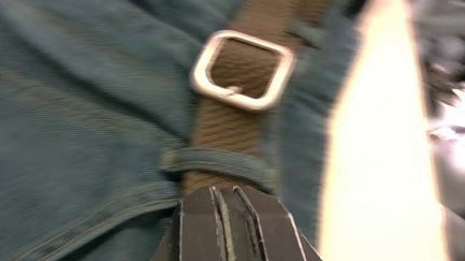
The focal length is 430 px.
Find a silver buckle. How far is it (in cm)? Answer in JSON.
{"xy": [230, 95], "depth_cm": 19.3}
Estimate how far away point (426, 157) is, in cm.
29.1
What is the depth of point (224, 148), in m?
0.180
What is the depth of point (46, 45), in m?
0.201
